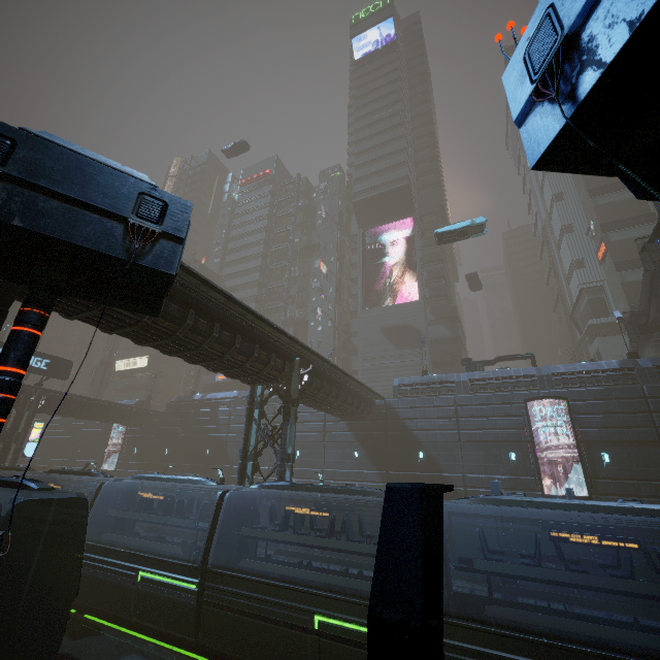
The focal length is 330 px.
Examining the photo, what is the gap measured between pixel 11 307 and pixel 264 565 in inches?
2266

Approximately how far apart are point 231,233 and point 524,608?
68.0 meters

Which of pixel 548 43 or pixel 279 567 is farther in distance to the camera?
pixel 279 567

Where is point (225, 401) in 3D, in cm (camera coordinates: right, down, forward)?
(-1238, 848, 3903)

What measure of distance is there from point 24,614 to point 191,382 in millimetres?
51922

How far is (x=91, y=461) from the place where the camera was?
146 ft

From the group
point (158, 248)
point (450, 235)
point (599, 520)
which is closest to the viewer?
point (158, 248)

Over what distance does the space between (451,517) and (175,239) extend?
27.2 m

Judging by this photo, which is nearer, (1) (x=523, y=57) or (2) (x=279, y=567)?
(1) (x=523, y=57)

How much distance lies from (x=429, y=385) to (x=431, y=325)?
18.4 meters

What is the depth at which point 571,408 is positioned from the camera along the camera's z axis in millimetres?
23500

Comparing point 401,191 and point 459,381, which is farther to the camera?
point 401,191

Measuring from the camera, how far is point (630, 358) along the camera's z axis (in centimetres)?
2538

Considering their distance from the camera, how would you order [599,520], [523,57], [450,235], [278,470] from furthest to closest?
[450,235] → [599,520] → [278,470] → [523,57]

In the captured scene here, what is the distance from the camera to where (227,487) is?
33.7 metres

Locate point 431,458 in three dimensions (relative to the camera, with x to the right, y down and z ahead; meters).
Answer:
(8.18, 10.33, 26.56)

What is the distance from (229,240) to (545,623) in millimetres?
72979

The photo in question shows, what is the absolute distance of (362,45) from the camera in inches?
2571

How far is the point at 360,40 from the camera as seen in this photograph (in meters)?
65.5

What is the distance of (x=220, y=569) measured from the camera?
12.3 meters

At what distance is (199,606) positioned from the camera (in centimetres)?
1228

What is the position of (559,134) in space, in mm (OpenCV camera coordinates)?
(1692, -1441, 2434)

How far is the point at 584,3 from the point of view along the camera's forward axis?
2.20 m
